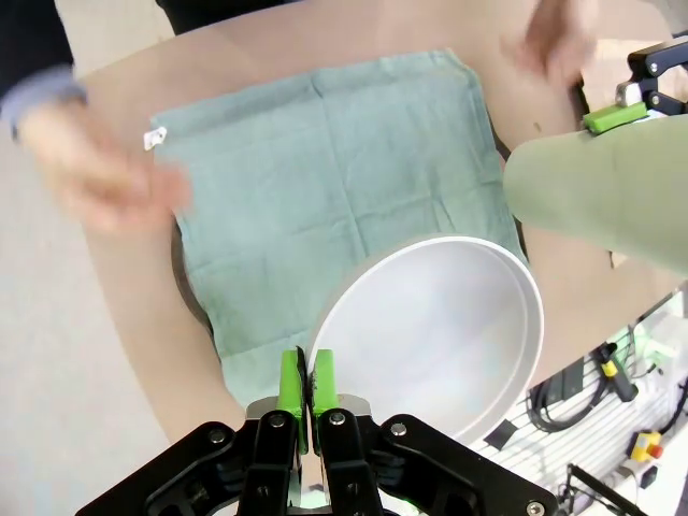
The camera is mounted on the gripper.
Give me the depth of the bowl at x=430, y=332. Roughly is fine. 18 cm
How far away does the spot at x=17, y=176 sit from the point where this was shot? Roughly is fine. 112 cm
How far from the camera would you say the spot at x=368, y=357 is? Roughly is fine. 18 cm
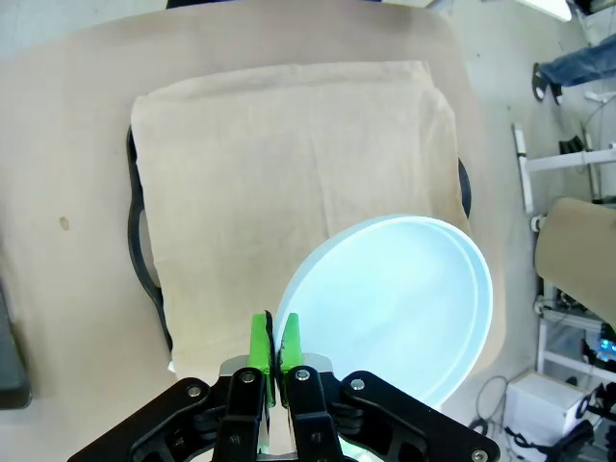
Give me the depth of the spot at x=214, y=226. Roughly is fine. 37 cm
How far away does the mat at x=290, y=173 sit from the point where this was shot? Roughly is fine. 39 cm
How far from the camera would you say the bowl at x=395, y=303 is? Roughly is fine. 17 cm
